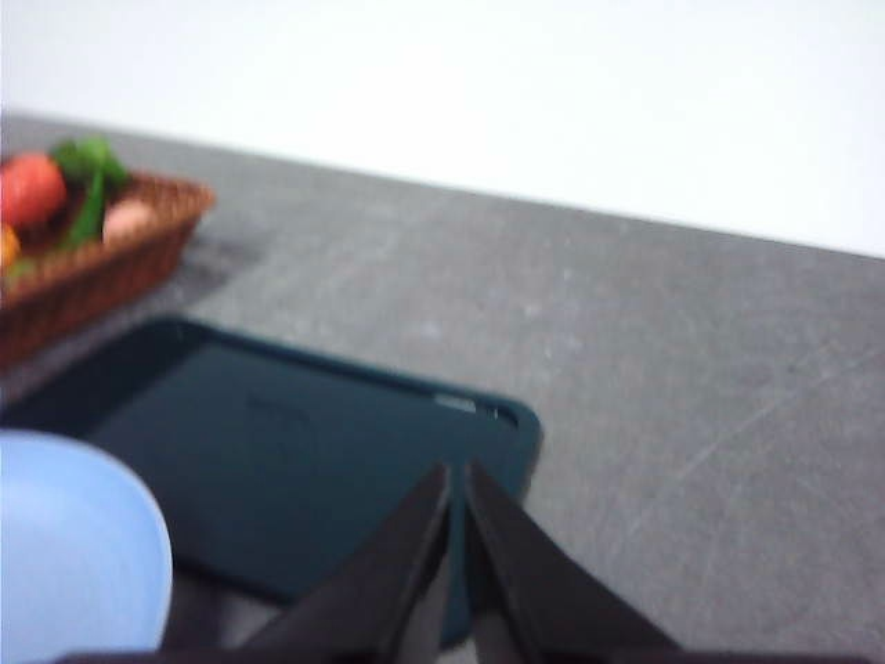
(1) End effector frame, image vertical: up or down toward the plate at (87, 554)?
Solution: Down
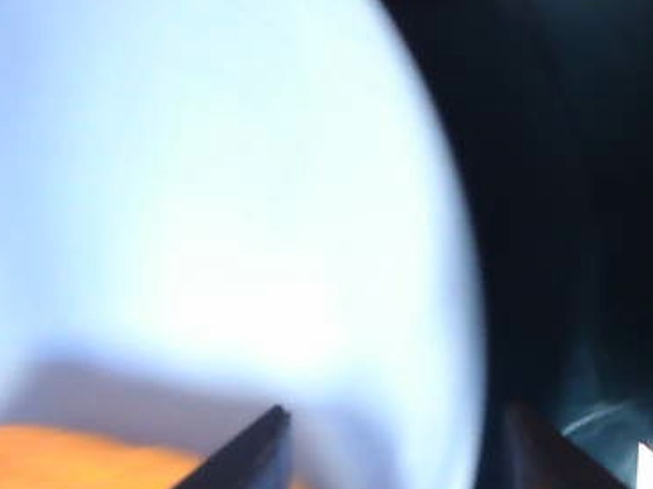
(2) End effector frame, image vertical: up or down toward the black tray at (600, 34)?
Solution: Up
